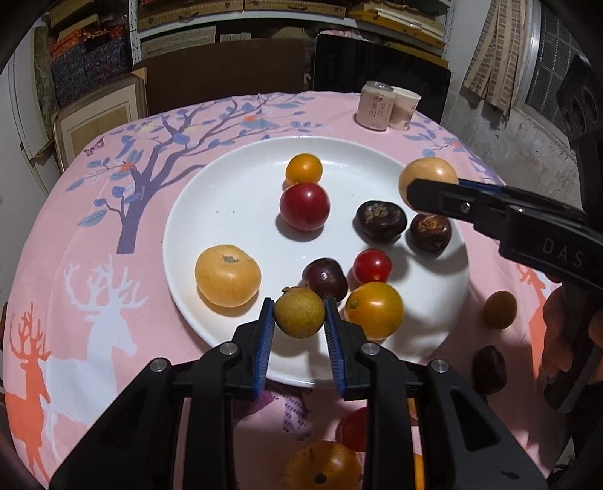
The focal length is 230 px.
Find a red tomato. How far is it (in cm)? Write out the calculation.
Pixel: (304, 203)
Edge pixels: (279, 207), (329, 207)
Apparent span = 329 − 279 = 50 px
Physical span ≈ 4.0 cm
Distance = focal length × physical span ÷ apparent span = 230 × 4.0 ÷ 50 = 18.4 cm
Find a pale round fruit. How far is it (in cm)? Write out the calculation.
Pixel: (227, 276)
Edge pixels: (202, 252), (250, 299)
Apparent span = √((250 − 202)² + (299 − 252)²) = 67 px
Physical span ≈ 4.1 cm
Distance = focal length × physical span ÷ apparent span = 230 × 4.1 ÷ 67 = 14.1 cm
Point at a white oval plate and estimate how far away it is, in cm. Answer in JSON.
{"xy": [229, 203], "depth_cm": 21.3}
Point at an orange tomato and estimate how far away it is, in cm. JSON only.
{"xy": [375, 307], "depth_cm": 12.3}
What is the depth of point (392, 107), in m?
0.371
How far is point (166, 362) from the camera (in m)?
0.062
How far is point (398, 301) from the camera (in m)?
0.129
